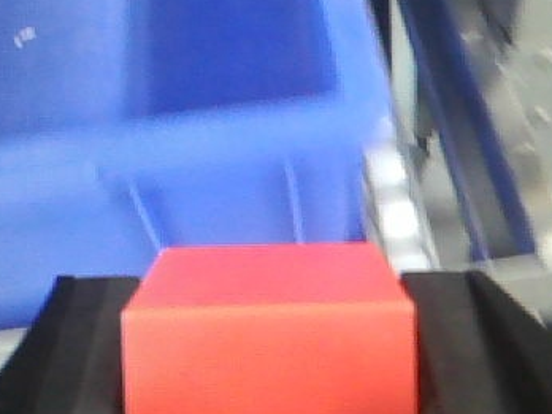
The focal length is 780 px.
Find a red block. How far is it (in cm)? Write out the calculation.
Position in the image: (270, 356)
Edge pixels: (124, 383), (416, 383)
Size in pixels = 416 - 124 = 292 px
Physical size ~ 3.4 cm
Distance = focal length * physical size / size in pixels = 780 * 3.4 / 292 = 9.1 cm
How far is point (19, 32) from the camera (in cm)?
58.5
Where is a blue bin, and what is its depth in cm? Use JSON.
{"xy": [69, 42], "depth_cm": 57.3}
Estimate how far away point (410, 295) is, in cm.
10.4
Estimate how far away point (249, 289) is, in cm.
9.7
